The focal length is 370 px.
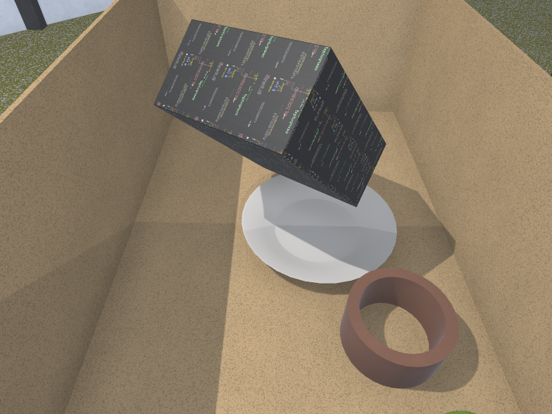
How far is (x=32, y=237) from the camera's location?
26.8 centimetres

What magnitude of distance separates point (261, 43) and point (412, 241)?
0.972 feet

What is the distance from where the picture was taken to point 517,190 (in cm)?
33.0

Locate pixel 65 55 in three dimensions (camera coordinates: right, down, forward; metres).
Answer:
(-0.174, -0.126, 0.308)

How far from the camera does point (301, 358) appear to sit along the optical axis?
0.351m

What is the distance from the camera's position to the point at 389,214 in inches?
18.04

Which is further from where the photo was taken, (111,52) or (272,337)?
(111,52)

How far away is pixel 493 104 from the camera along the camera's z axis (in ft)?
1.210

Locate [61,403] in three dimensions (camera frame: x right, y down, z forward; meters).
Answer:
(-0.179, 0.164, 0.310)

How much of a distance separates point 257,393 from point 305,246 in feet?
0.564

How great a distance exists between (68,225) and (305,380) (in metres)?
0.249

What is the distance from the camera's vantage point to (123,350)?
0.353 m

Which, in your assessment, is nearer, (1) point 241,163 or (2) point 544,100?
(2) point 544,100

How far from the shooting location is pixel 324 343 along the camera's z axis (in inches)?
14.24

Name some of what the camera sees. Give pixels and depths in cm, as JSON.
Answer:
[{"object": "plate", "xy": [317, 231], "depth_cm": 46.0}, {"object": "box", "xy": [275, 106], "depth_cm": 27.9}]

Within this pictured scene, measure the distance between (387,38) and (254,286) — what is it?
44.0 cm

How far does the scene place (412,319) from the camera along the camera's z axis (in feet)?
1.254

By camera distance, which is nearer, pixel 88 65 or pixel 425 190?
pixel 88 65
